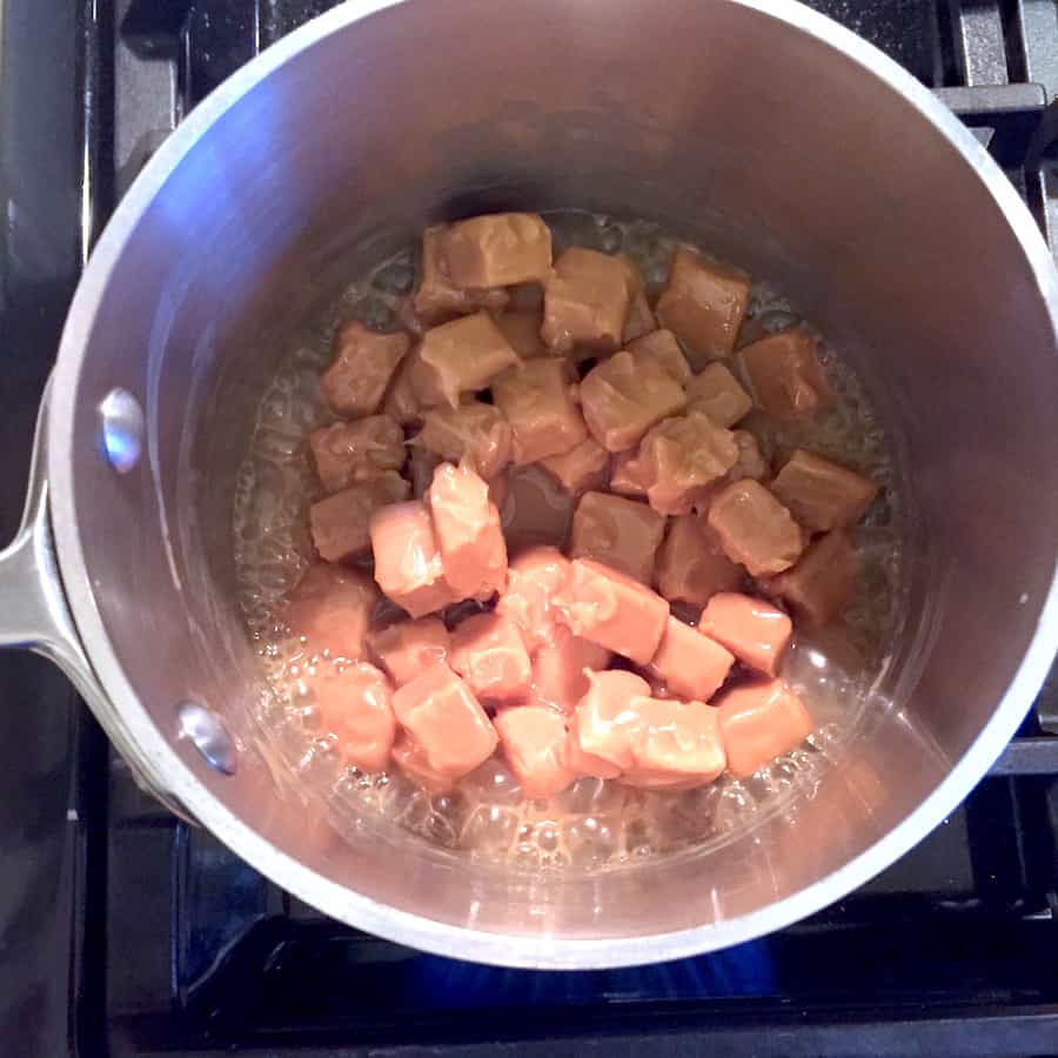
how long the pale orange caramel cube seen at (467, 531) is (millimetres)? 25 mm.
